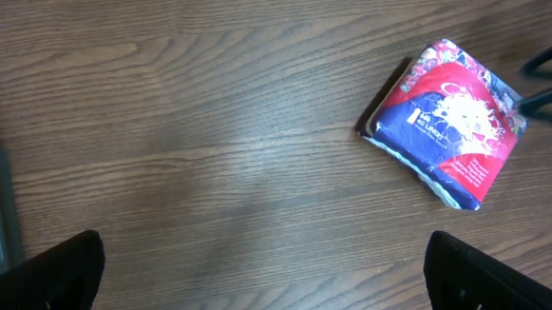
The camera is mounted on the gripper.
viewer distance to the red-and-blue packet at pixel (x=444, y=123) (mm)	296
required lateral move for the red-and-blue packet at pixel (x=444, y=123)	right
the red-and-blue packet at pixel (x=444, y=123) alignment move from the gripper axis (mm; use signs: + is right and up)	(178, -43)
